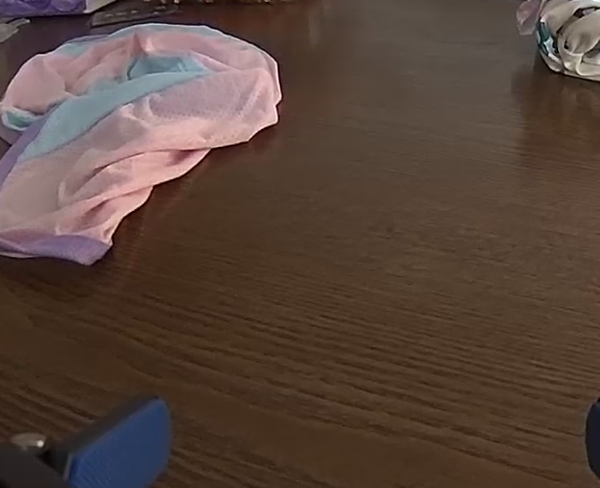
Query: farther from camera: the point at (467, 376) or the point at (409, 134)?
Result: the point at (409, 134)
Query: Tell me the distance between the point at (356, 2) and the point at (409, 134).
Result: about 30 cm
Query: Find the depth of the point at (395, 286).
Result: about 25 cm
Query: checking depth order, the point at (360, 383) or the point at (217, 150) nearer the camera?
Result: the point at (360, 383)
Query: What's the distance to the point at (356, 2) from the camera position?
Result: about 61 cm
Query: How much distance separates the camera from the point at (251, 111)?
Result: about 36 cm
